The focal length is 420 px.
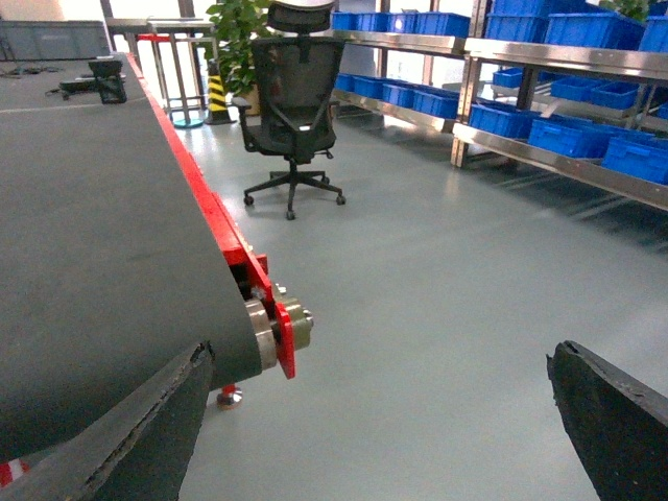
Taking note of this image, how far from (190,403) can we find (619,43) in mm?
2734

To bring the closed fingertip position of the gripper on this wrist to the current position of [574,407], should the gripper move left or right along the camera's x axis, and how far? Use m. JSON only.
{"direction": "right", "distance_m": 0.042}

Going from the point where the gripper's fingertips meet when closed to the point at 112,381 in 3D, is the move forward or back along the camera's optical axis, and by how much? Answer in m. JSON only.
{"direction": "forward", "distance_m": 0.297}

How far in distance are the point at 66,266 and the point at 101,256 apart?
42 millimetres

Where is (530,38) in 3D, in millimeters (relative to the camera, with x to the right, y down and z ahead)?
(1116, -1302, 2444)

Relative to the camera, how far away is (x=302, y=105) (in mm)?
2280

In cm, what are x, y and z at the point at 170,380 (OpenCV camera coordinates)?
(-3.4, 2.4, 8.3)

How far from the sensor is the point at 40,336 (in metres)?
0.424

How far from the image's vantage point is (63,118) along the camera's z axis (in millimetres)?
1228

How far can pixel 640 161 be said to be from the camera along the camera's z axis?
2095 mm

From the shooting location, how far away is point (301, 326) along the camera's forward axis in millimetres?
488

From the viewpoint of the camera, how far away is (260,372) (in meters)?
0.469

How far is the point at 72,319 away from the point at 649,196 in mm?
2418

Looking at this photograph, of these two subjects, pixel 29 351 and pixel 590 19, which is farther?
pixel 590 19

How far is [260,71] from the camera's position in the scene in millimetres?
2083

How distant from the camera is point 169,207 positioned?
0.704 metres

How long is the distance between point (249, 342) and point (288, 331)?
4.4 centimetres

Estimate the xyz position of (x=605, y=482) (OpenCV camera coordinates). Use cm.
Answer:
(5.3, 4.5, 8.3)

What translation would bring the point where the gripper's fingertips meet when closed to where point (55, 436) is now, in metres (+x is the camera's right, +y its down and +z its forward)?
(-0.272, 0.141, 0.285)

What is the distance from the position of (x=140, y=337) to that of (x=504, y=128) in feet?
8.853

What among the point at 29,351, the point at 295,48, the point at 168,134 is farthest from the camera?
the point at 295,48

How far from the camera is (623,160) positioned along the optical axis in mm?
2159

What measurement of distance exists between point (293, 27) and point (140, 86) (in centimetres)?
79.3

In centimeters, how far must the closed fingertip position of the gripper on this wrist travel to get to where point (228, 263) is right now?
49.8

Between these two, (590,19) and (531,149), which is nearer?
(590,19)

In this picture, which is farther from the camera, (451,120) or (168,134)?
(451,120)

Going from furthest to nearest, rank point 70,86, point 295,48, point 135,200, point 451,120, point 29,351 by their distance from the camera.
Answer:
point 451,120 > point 295,48 > point 70,86 > point 135,200 > point 29,351
